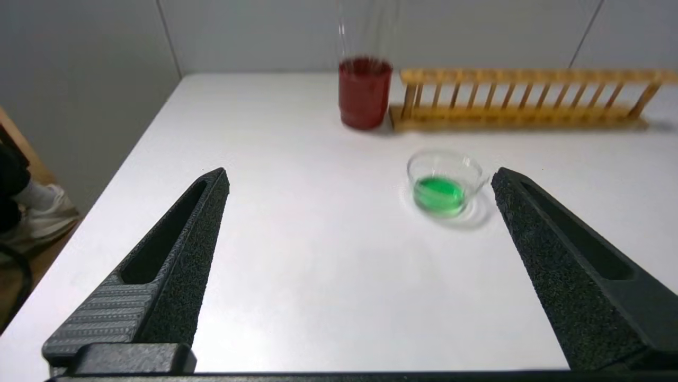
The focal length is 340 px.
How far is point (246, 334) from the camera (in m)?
0.294
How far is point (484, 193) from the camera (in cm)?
42.3
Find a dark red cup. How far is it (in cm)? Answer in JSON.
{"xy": [366, 72], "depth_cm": 52.2}
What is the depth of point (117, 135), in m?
0.833
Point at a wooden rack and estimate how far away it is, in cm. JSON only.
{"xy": [594, 113], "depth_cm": 53.3}
